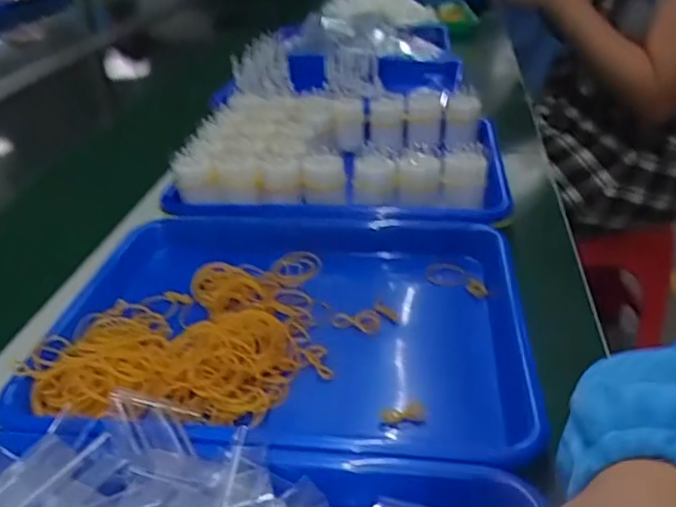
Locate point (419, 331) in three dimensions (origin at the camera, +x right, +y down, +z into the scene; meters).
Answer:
(0.060, 0.057, 0.440)

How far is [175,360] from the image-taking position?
0.398m

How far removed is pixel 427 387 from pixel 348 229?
17.5 centimetres

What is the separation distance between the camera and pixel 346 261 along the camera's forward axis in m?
0.533

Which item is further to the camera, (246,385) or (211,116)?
(211,116)

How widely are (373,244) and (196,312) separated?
16.0 cm

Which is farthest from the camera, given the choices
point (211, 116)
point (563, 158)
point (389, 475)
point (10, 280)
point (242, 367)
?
point (10, 280)

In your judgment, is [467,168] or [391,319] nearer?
[391,319]

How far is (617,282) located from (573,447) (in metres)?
1.265

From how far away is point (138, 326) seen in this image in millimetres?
441

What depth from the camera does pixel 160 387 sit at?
0.381 meters

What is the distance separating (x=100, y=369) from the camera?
1.253ft

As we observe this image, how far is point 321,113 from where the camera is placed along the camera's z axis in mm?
648

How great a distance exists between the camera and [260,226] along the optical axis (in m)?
0.537

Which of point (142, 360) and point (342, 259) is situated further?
point (342, 259)

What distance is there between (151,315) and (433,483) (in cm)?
25.4

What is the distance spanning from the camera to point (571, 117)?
1093 mm

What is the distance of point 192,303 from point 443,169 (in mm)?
250

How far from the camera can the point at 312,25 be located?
3.290 ft

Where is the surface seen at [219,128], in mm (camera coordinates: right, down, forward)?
(-119, -126, 601)

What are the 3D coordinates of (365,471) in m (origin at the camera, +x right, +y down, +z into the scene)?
(0.014, 0.115, 0.315)

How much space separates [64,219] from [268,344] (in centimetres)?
157.5

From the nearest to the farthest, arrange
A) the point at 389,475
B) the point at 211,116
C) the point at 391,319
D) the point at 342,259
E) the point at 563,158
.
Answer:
the point at 389,475 → the point at 391,319 → the point at 342,259 → the point at 211,116 → the point at 563,158
